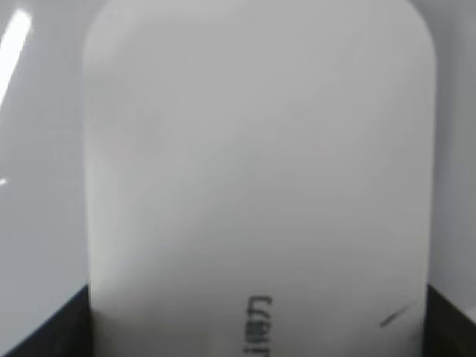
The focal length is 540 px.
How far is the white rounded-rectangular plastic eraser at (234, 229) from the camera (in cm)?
9.6
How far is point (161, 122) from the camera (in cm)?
9.2
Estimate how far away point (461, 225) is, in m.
0.126
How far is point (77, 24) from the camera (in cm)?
12.6
